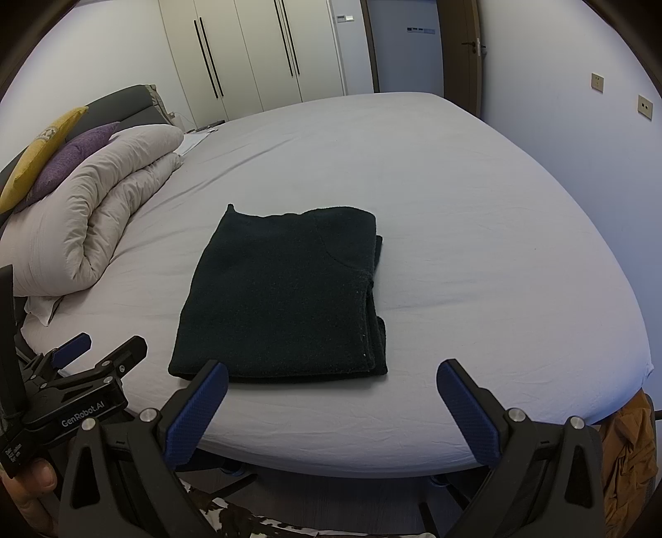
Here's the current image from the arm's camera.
Operator: Can you measure the point at (381,241) to the point at (271,246)? I need it in centimeters. Use a full sentence.
Robot: The segment joining the point at (381,241) and the point at (271,246) has a length of 15.8 cm.
Operator: From the camera's viewpoint, is the point at (482,352) closer in than the point at (407,86)? Answer yes or no.
Robot: yes
Operator: More than 22 cm between the camera and the point at (381,241)? Answer yes or no.
Robot: yes
Operator: Are the camera and the point at (365,147) separated by more than 39 cm? Answer yes or no.
Robot: yes
Operator: Straight-line distance, the point at (407,86) to the point at (301,261)? I need it in centimeters. Use a full sentence.
Robot: Taking depth into account, the point at (407,86) and the point at (301,261) are 366.4 cm apart.
Operator: Next, the distance between the point at (482,352) and the point at (365,147). I need it in centimeters. Use a full sentence.
Robot: The direct distance between the point at (482,352) and the point at (365,147) works out to 62.8 cm.
Operator: Give me the depth of the point at (301,261). I need it in centimeters. Use a full sentence.
Robot: From where the picture was taken, the point at (301,261) is about 32.2 cm away.
